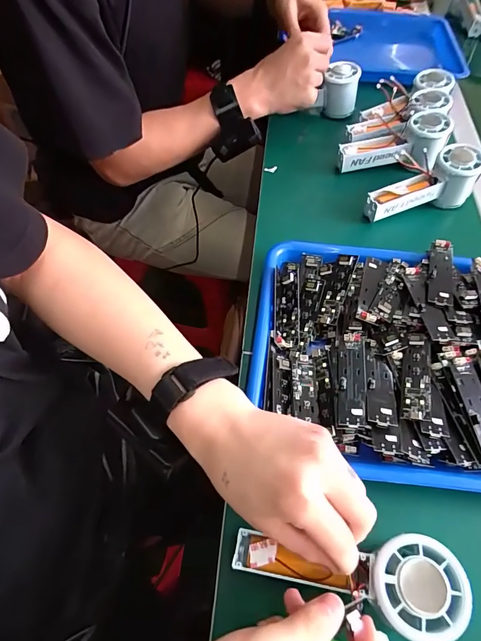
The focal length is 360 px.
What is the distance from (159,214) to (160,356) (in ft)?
1.613

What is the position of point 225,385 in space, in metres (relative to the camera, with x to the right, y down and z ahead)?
(-0.010, 0.051, 0.280)

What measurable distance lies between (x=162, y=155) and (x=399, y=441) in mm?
489

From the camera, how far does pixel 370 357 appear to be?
332mm

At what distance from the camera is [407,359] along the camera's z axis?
323 millimetres

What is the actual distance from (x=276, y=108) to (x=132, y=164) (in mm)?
227

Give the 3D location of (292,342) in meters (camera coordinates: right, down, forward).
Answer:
(0.054, 0.023, 0.362)

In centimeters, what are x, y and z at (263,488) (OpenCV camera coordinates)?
(1.4, 10.0, 21.0)

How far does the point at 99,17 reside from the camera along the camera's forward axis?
1.481 feet

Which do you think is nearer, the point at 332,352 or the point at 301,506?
the point at 301,506

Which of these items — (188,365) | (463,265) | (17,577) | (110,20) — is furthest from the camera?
(110,20)

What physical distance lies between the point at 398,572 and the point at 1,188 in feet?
1.252

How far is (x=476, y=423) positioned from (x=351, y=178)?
385 mm

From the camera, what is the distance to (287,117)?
570 mm

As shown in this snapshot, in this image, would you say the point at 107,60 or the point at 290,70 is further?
the point at 290,70

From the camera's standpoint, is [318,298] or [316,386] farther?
[318,298]

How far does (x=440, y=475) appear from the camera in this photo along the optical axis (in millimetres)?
274

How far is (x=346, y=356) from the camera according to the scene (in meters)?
0.331

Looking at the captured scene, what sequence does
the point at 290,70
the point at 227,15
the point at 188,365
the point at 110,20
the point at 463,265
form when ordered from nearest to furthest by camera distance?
the point at 188,365
the point at 463,265
the point at 110,20
the point at 290,70
the point at 227,15

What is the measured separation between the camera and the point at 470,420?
0.932ft

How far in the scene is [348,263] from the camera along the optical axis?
391 millimetres

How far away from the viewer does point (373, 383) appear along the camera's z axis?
30.8 cm

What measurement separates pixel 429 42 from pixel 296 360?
33.68 inches
